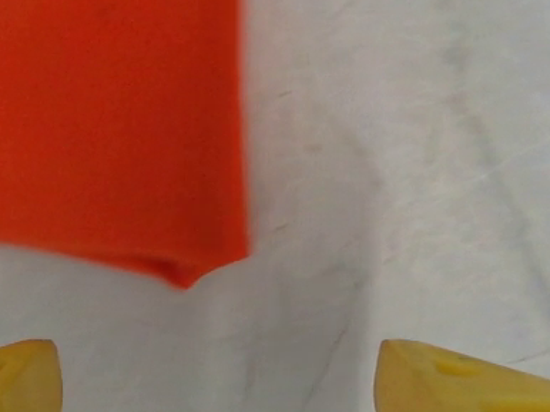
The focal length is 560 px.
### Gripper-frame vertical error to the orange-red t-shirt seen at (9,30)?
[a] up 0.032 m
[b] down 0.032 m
a

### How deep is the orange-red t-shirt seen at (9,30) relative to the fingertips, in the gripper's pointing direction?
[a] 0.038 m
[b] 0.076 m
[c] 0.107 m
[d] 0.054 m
c

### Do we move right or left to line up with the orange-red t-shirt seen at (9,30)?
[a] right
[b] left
b

